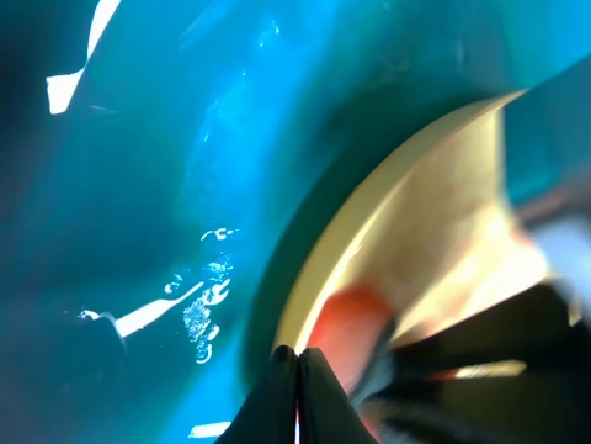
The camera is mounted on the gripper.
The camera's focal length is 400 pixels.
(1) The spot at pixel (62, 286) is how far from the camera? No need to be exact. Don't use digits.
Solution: nine centimetres
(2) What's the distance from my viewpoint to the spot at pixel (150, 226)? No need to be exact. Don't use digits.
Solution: nine centimetres
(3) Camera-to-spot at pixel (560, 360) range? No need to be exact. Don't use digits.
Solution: ten centimetres
